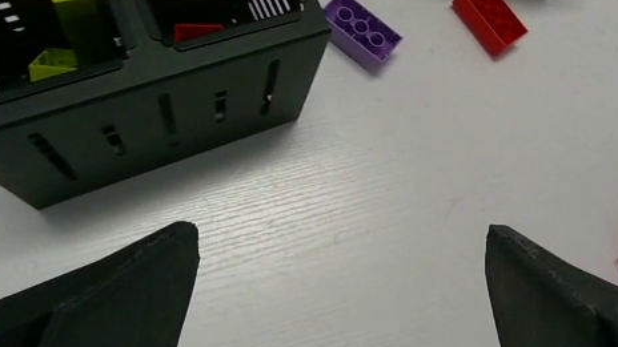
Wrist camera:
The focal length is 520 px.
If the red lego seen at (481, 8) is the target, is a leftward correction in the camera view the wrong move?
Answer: Yes
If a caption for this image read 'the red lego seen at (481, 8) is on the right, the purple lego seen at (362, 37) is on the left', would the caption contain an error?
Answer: No
